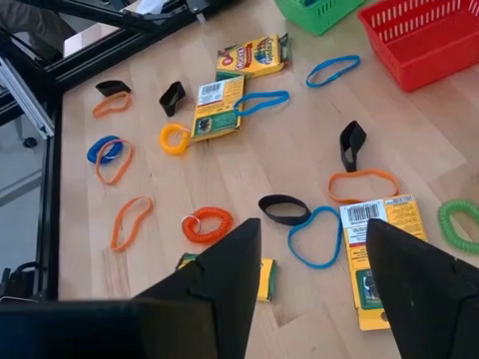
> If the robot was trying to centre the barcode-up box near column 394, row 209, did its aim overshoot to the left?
yes
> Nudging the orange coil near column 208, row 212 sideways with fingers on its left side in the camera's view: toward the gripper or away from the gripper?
toward the gripper
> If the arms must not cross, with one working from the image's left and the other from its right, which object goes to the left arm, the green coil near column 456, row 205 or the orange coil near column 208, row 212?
the orange coil
